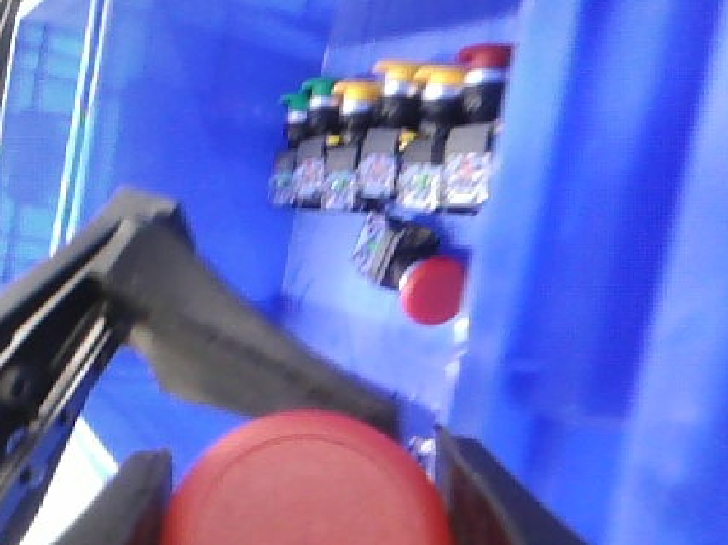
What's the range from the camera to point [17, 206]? 90.1 cm from the camera.
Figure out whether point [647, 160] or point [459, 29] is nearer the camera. The nearer one is point [647, 160].
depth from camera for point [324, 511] Roughly 10.4 cm from the viewpoint.
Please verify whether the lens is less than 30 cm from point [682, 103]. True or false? True.
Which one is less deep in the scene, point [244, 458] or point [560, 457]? Should be point [244, 458].
